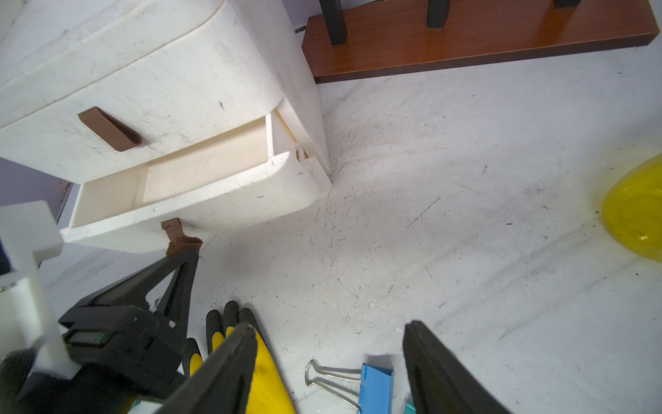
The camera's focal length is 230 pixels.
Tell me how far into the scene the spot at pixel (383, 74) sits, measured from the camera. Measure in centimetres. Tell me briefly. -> Roughly 37.9 cm.
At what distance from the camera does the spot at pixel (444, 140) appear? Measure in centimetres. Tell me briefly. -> Somewhere near 31.5 cm.
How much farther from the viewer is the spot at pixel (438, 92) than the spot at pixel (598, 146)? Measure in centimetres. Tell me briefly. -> My estimate is 8.4 cm.
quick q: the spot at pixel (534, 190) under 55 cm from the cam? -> Yes.
